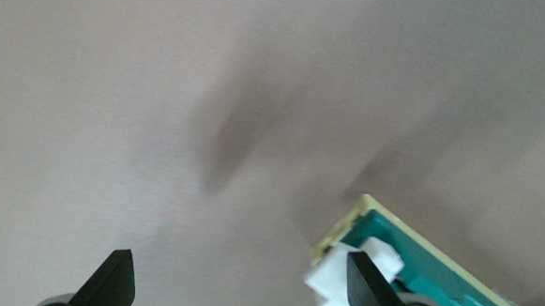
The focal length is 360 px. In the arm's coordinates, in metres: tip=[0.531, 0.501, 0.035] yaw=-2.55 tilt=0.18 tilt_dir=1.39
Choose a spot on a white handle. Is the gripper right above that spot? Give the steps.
White handle: pixel (338, 284)
Spot straight below the gripper: (252, 218)
Gap right in the image ≈ 0.044 m
Gap up in the image ≈ -0.009 m
Image right, in the arm's axes = (cos(yaw), sin(yaw)) = (cos(-2.55), sin(-2.55)) = (-0.830, -0.558)
Image up, in the arm's axes = (-sin(yaw), cos(yaw)) = (0.558, -0.830)
Move = gap right × image right + gap up × image up = 0.044 × (-0.830, -0.558) + (-0.009) × (0.558, -0.830) = (-0.042, -0.017) m
New position = tip + move = (0.531, 0.501) + (-0.042, -0.017) = (0.489, 0.484) m
Distance to move = √((-0.042)² + (-0.017)²) = 0.045 m
Lined up (within 0.02 m)? 0.045 ≥ 0.02, so no
